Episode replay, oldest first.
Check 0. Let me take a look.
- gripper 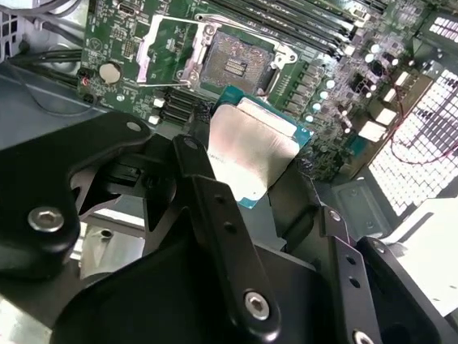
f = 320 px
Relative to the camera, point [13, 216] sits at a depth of 60mm.
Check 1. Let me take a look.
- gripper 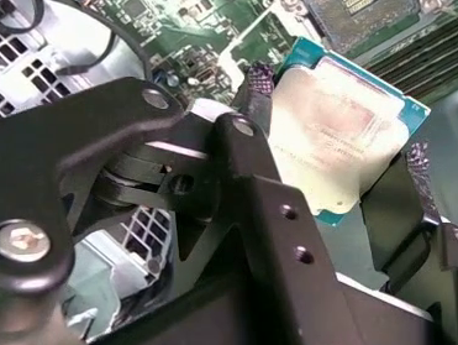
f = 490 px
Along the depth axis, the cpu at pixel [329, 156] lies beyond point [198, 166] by 41mm.
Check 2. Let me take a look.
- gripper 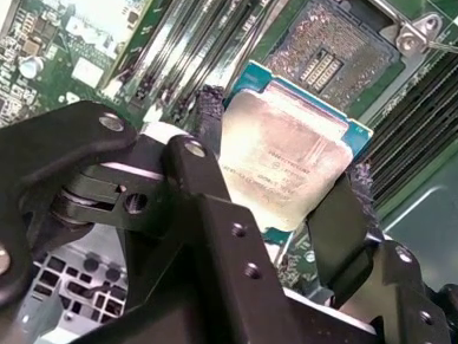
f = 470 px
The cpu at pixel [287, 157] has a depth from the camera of 145mm.
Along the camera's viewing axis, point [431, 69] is 227mm out.
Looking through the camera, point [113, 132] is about 104mm away.
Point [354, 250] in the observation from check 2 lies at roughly 129mm from the camera.
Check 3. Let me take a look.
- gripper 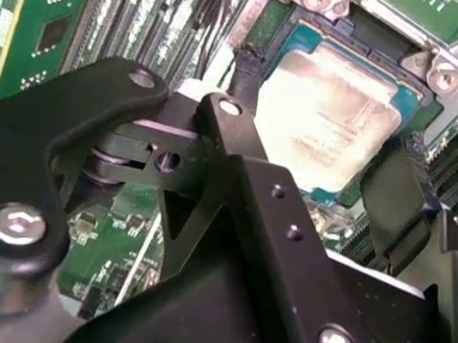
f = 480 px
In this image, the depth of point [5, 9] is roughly 148mm.
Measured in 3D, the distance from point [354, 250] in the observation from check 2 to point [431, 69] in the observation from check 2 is 137mm.
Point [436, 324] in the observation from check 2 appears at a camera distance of 91mm.
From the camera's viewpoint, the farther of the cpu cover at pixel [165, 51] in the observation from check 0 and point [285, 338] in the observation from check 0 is the cpu cover at pixel [165, 51] in the observation from check 0.
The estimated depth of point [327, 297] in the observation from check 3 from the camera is 68mm.
